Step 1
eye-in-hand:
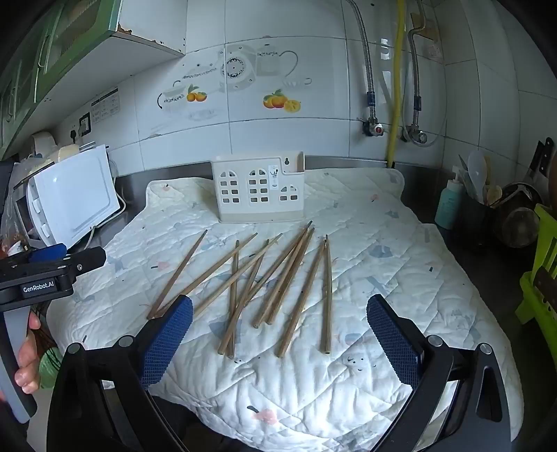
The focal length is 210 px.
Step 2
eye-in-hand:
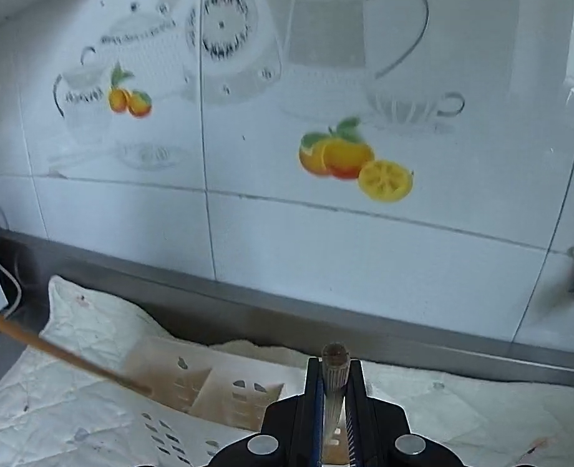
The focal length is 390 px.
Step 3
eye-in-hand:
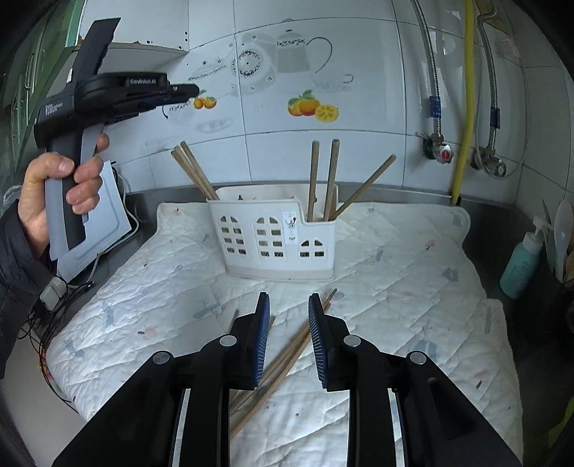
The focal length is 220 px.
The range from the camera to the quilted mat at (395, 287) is 32.1cm.
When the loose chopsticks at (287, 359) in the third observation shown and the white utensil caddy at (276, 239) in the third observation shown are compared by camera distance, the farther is the white utensil caddy.
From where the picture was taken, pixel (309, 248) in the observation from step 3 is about 32.7cm away.
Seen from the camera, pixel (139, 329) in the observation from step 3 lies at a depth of 27.8cm.
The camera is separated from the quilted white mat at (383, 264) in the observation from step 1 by 31.7cm.
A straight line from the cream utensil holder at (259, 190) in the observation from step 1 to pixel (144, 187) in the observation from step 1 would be 47.4cm long.
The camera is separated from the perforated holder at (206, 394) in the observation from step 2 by 28.4cm.
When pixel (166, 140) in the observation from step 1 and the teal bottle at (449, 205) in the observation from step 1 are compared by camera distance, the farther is pixel (166, 140) in the observation from step 1.
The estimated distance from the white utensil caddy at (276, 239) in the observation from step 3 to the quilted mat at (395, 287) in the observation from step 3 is 20.4cm.
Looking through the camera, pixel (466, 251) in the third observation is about 37.5cm away.
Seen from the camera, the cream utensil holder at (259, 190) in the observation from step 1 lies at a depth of 43.2cm.
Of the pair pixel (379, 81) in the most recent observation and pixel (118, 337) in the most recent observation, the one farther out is pixel (379, 81) in the most recent observation.
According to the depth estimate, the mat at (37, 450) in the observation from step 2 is 32.4cm from the camera.
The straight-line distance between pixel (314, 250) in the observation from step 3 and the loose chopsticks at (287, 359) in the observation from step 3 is 16.2cm.
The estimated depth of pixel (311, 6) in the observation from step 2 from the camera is 27.2cm.
